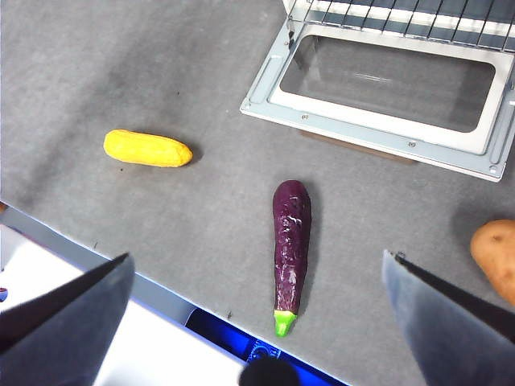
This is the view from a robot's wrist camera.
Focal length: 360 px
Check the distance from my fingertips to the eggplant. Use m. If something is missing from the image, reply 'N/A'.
0.257
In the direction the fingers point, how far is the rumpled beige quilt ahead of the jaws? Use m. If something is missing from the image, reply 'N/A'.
N/A
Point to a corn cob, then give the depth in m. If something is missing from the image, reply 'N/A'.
column 147, row 149, 0.479 meters
